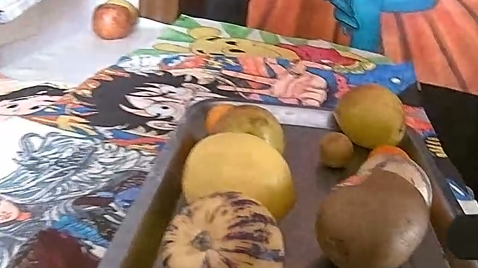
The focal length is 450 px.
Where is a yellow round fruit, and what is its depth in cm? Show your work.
Pixel: (238, 177)
Edge pixels: (185, 161), (293, 182)
Size in pixels = sqrt((293 - 185)**2 + (182 - 161)**2) = 110 px
Physical size ~ 5.9 cm
Depth = focal length * physical size / size in pixels = 450 * 5.9 / 110 = 24.1 cm
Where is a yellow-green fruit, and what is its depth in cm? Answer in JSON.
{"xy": [370, 116], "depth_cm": 34.1}
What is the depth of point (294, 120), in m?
0.402
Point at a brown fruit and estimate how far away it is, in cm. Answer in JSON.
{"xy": [370, 225], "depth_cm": 21.2}
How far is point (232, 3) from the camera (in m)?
0.931
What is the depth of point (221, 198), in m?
0.188
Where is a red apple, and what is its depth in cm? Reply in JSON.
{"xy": [113, 19], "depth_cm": 62.8}
